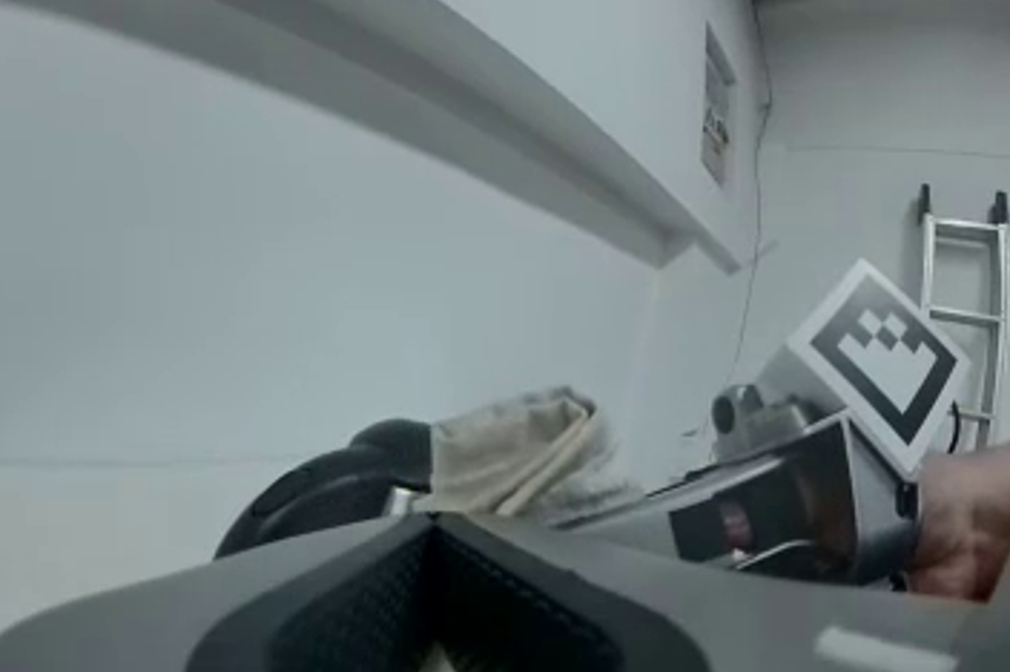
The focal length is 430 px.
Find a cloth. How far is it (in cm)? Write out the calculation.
Location: (523, 452)
Edges: (426, 498), (611, 436)
Size in pixels = √((611 - 426)² + (498 - 436)²) = 195 px
Real size ≈ 7.6 cm
Distance = focal length · real size / size in pixels = 430 · 7.6 / 195 = 16.8 cm
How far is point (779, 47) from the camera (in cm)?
163.8
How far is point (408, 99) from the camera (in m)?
0.677
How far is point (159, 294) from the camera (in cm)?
48.9
